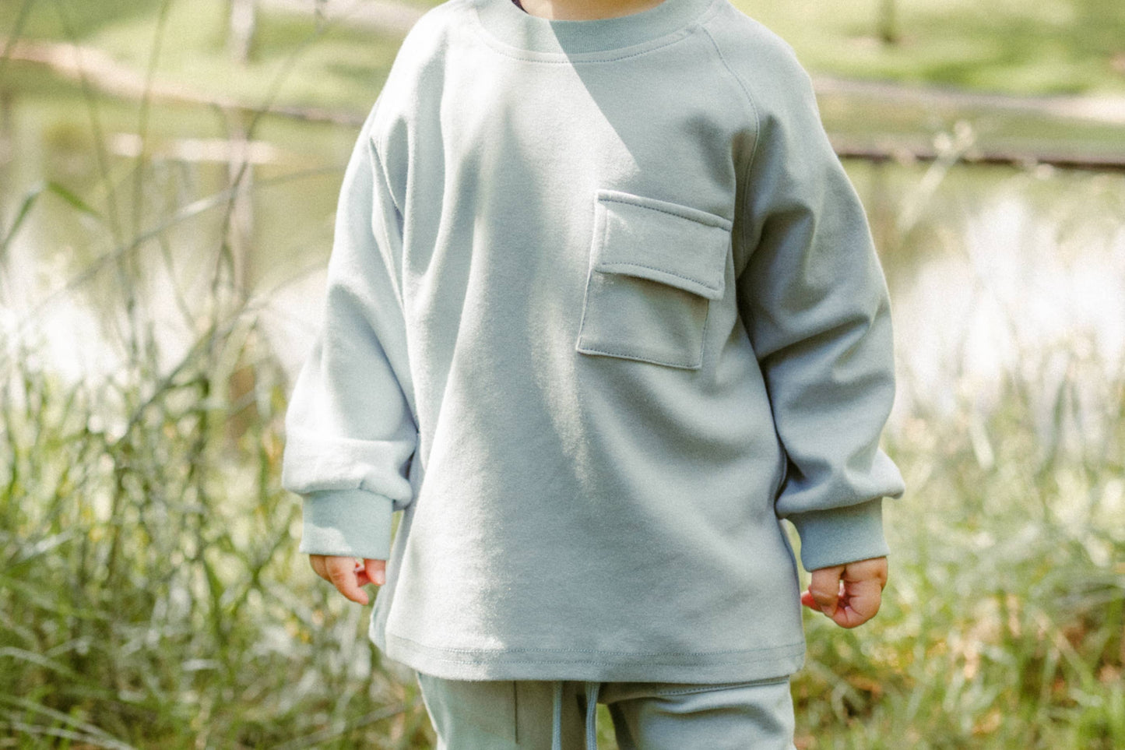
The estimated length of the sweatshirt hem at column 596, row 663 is 0.9 ft.
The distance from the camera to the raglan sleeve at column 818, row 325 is 4.3 ft.
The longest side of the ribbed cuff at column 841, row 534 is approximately 0.2 ft.
